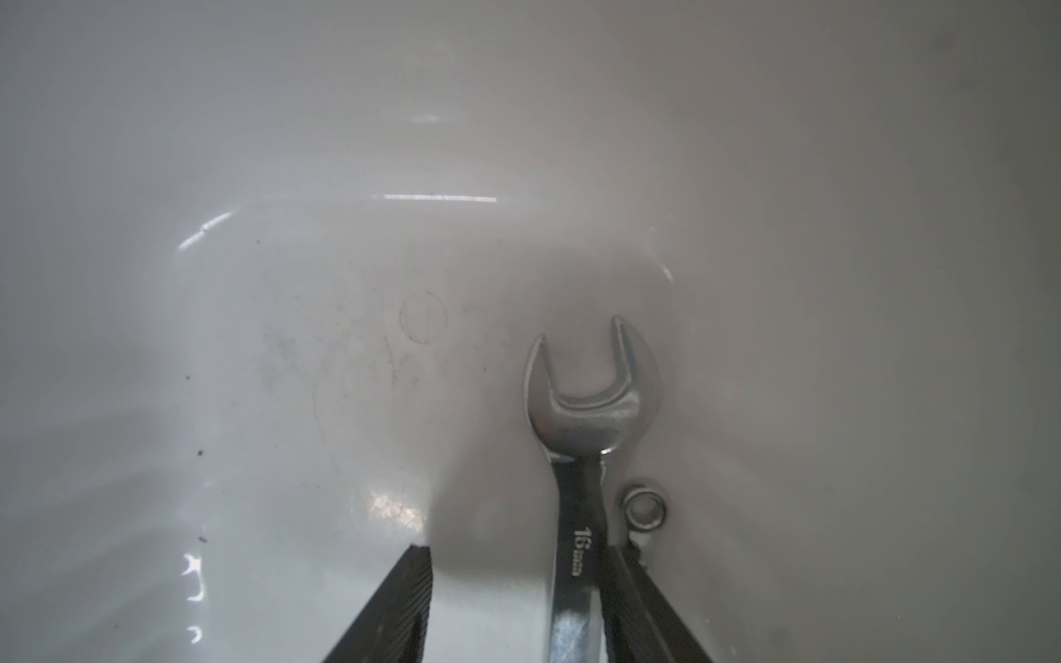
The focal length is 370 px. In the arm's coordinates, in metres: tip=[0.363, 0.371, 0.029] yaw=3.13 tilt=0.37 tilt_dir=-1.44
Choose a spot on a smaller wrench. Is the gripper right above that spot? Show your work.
Smaller wrench: pixel (645, 511)
Spot straight below the gripper: (523, 538)
Gap right in the image ≈ 0.033 m
Gap up in the image ≈ 0.007 m
Image right, in the arm's axes = (cos(yaw), sin(yaw)) = (cos(3.13), sin(3.13)) = (-1.000, 0.012)
Image up, in the arm's axes = (-sin(yaw), cos(yaw)) = (-0.012, -1.000)
Move = gap right × image right + gap up × image up = 0.033 × (-1.000, 0.012) + 0.007 × (-0.012, -1.000) = (-0.033, -0.007) m
Target = tip + move = (0.363, 0.371) + (-0.033, -0.007) = (0.330, 0.364) m
Distance to move = √((-0.033)² + (-0.007)²) = 0.034 m
Lined up (within 0.02 m)? 0.034 ≥ 0.02, so no
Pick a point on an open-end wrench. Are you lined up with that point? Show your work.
Open-end wrench: pixel (579, 504)
Spot straight below the gripper: (523, 538)
Gap right in the image ≈ 0.014 m
Gap up in the image ≈ 0.013 m
Image right, in the arm's axes = (cos(yaw), sin(yaw)) = (cos(3.13), sin(3.13)) = (-1.000, 0.012)
Image up, in the arm's axes = (-sin(yaw), cos(yaw)) = (-0.012, -1.000)
Move = gap right × image right + gap up × image up = 0.014 × (-1.000, 0.012) + 0.013 × (-0.012, -1.000) = (-0.014, -0.013) m
Target = tip + move = (0.363, 0.371) + (-0.014, -0.013) = (0.349, 0.358) m
Distance to move = √((-0.014)² + (-0.013)²) = 0.019 m
Lined up (within 0.02 m)? 0.019 < 0.02, so yes
